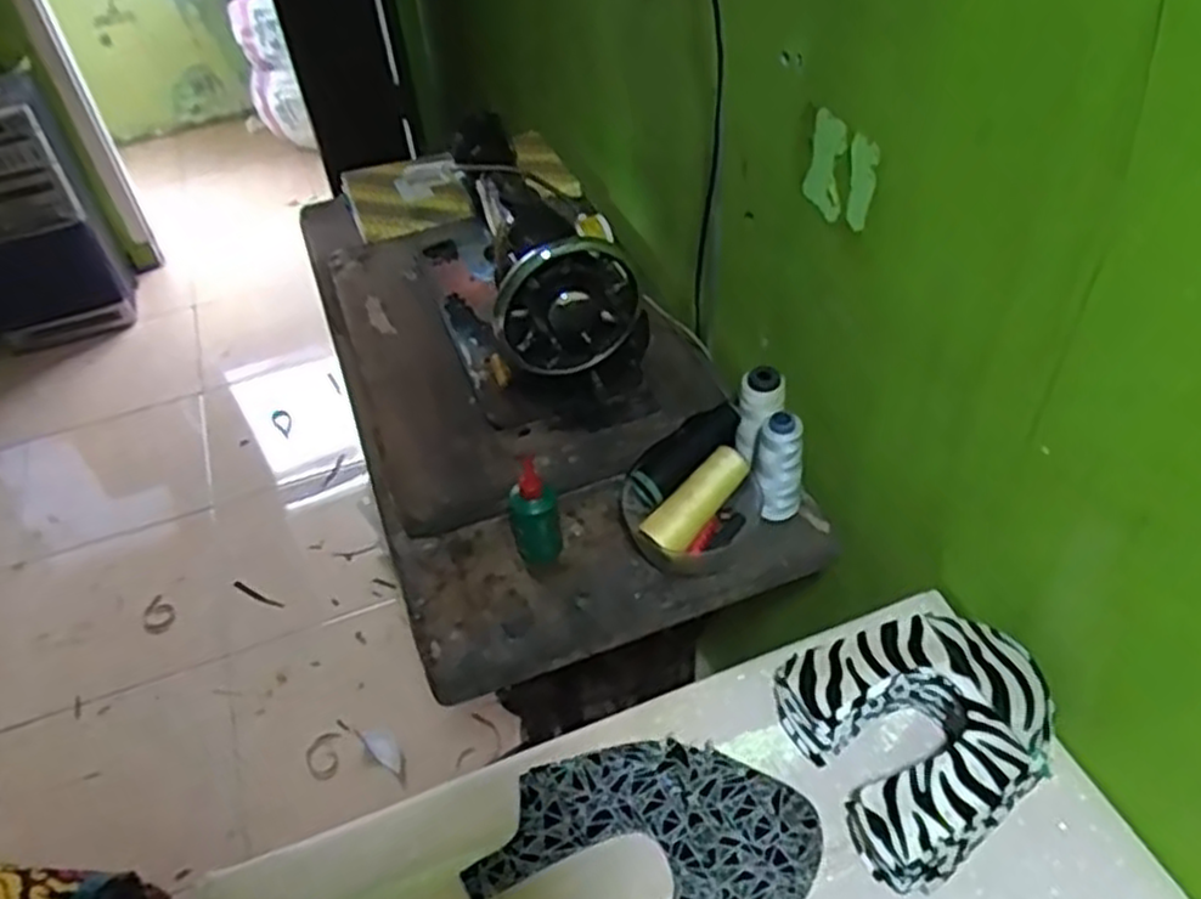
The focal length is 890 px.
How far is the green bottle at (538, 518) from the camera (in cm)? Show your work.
Edge pixels: (525, 458), (544, 566)
Physical size ≈ 9.9 cm
Size in the image = √((544 − 525)² + (566 − 458)²) = 110 px
Distance = focal length × physical size / size in the image = 890 × 9.9 / 110 = 80.1 cm
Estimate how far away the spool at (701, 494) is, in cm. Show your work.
Edge pixels: (739, 452), (656, 545)
Physical size ≈ 11.1 cm
Size in the image = √((739 − 656)² + (545 − 452)²) = 125 px
Distance = focal length × physical size / size in the image = 890 × 11.1 / 125 = 79.0 cm
